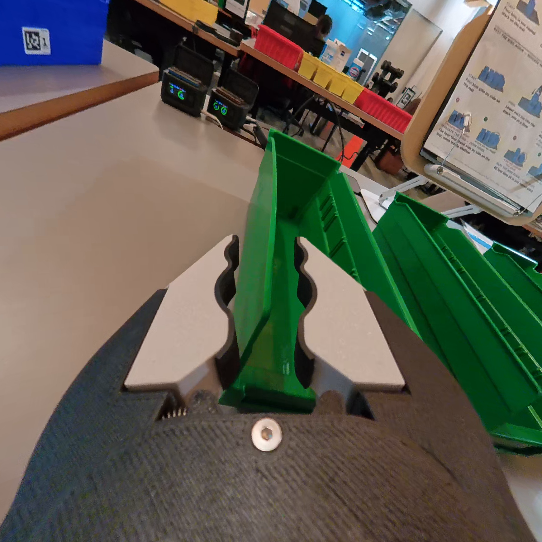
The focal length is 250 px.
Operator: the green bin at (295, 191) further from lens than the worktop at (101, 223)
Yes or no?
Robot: Yes
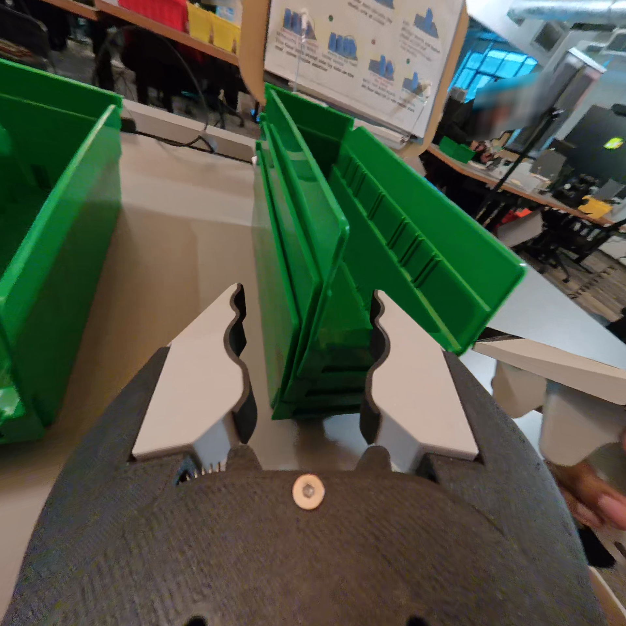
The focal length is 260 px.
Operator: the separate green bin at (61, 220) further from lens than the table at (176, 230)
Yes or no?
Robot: No
